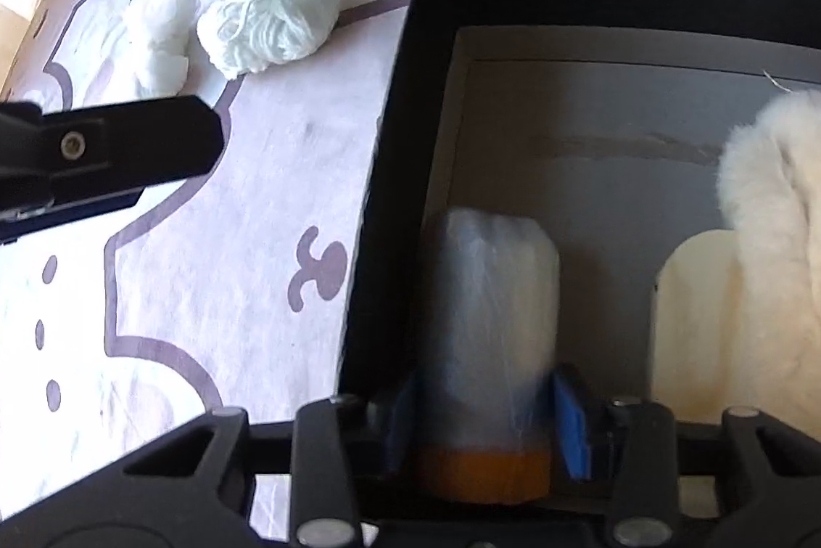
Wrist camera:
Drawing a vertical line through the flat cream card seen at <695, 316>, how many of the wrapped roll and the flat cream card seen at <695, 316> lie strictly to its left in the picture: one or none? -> one
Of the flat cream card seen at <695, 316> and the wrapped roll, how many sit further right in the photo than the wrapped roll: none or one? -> one
